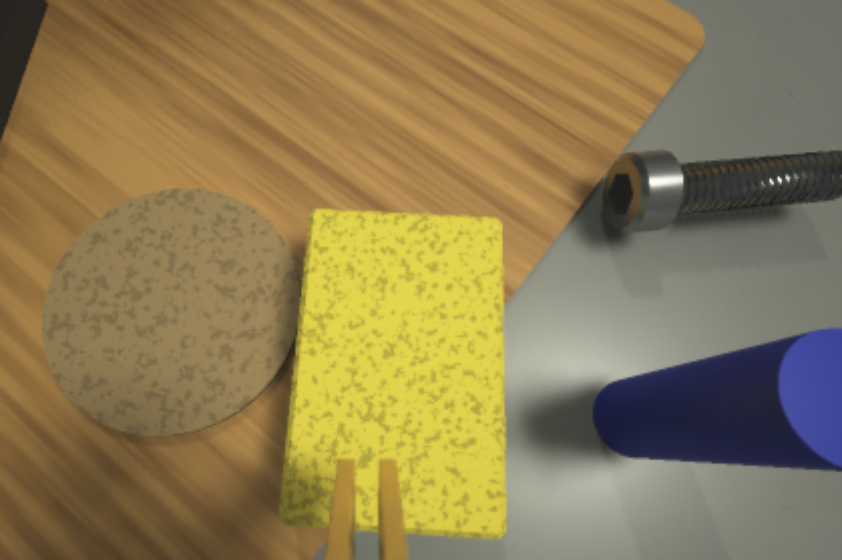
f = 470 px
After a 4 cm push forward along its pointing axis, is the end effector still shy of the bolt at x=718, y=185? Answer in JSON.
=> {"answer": true}
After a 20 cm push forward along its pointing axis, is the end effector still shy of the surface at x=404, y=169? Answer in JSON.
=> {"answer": false}
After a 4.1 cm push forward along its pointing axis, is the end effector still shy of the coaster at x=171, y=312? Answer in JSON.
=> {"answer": true}
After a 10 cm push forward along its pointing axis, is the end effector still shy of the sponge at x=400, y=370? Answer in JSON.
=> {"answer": false}
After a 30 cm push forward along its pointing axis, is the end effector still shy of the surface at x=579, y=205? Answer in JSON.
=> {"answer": false}
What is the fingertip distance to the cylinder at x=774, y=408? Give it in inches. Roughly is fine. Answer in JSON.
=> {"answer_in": 3}
